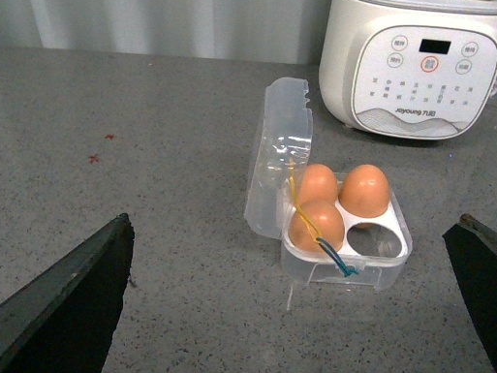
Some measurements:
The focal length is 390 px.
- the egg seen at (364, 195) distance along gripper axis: 179 millimeters.
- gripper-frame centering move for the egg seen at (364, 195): 82 millimeters right, then 125 millimeters down.
